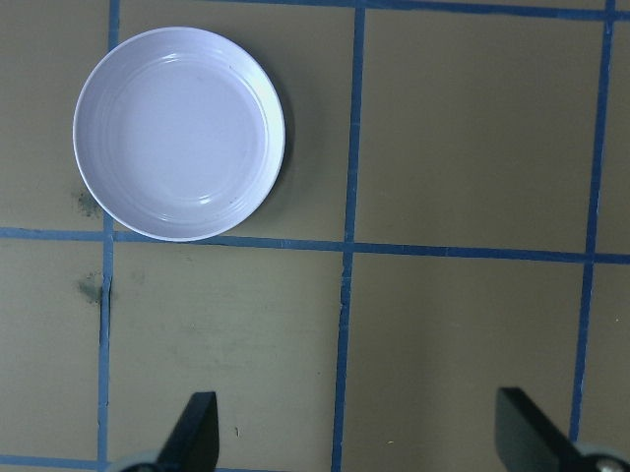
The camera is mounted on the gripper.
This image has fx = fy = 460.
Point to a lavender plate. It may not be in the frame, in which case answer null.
(178, 133)

